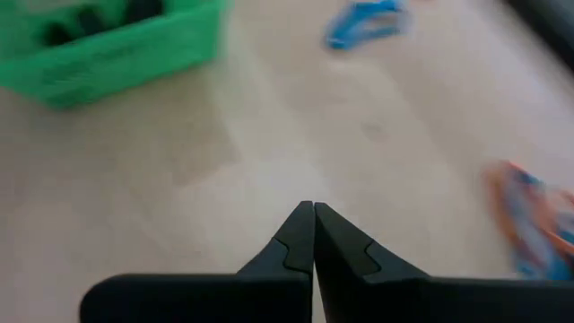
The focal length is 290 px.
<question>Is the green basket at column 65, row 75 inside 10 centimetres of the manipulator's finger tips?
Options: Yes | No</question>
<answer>No</answer>
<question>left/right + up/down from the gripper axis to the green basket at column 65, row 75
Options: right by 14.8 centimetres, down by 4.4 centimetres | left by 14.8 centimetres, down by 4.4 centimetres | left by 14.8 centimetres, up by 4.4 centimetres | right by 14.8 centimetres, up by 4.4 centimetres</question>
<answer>left by 14.8 centimetres, up by 4.4 centimetres</answer>
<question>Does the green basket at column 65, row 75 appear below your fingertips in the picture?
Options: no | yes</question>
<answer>no</answer>
